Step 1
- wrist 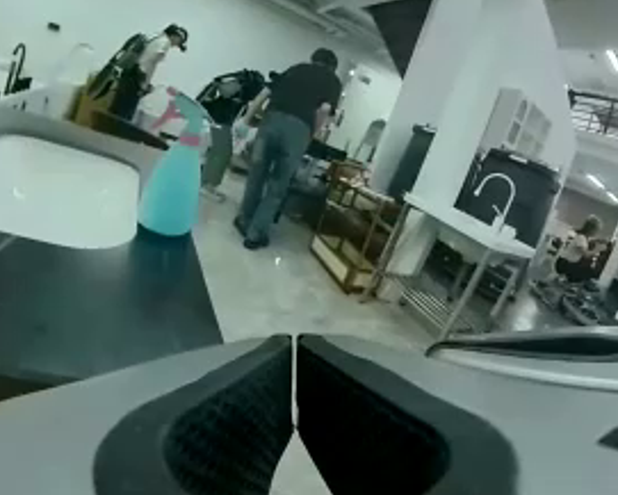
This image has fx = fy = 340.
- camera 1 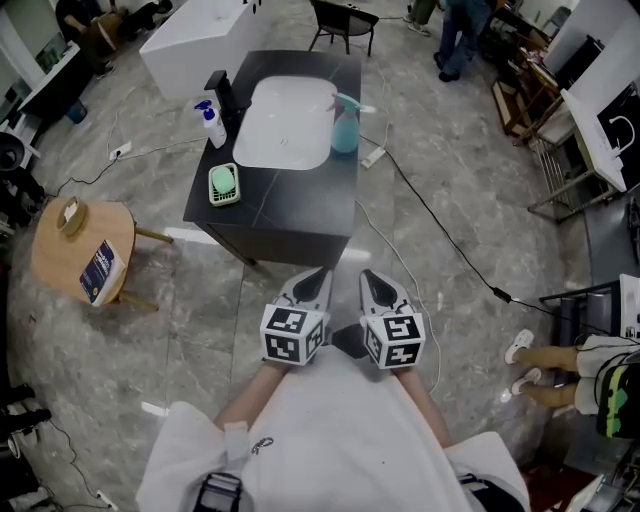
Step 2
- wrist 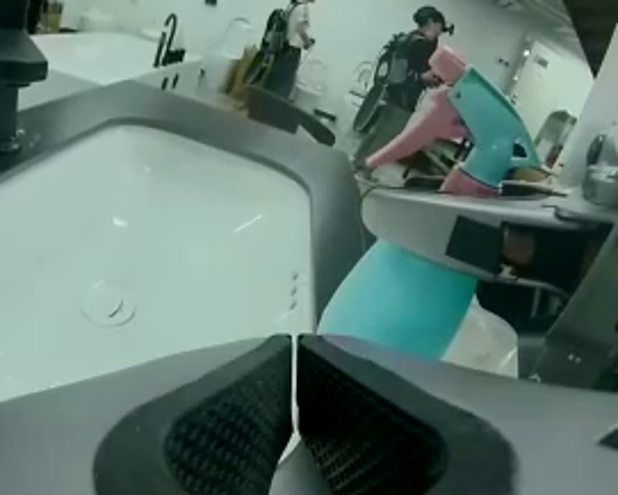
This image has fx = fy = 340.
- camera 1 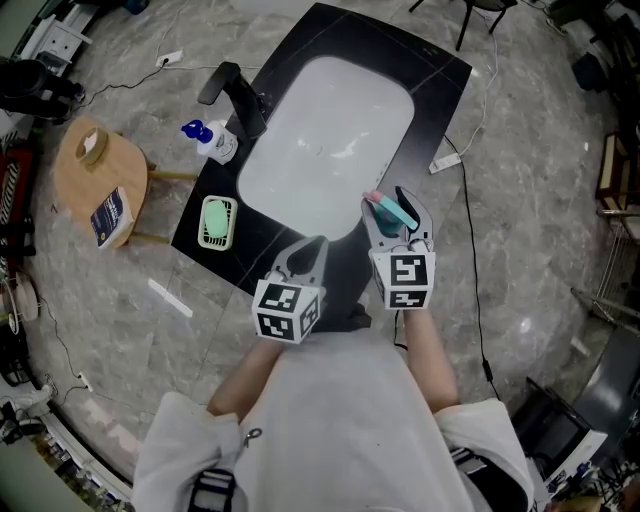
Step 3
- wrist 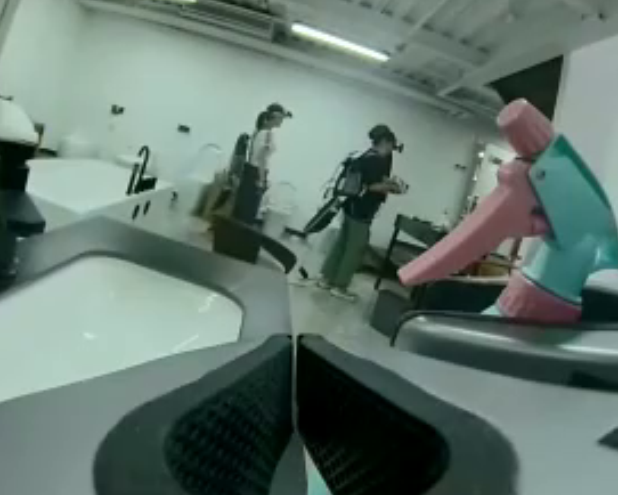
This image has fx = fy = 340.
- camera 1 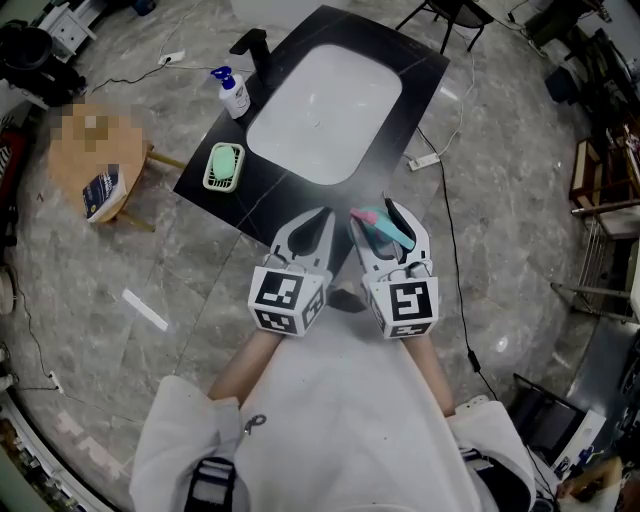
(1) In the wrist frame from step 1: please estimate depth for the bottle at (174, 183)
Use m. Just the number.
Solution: 0.44
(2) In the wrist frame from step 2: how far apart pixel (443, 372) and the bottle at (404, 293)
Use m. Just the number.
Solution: 0.11
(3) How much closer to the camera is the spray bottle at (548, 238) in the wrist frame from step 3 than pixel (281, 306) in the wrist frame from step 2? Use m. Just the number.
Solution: 0.16
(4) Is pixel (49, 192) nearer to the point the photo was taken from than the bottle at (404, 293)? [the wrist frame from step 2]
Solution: No
